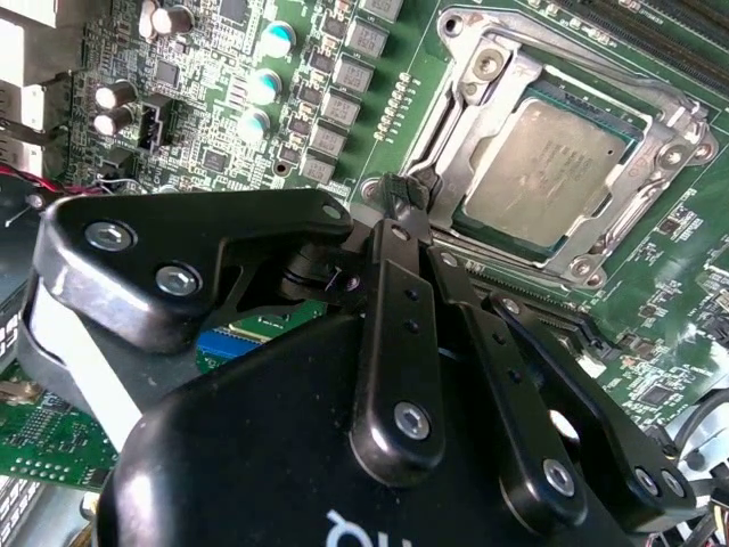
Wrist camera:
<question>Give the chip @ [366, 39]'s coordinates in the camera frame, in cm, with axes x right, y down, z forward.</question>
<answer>0.1, -6.5, 12.6</answer>
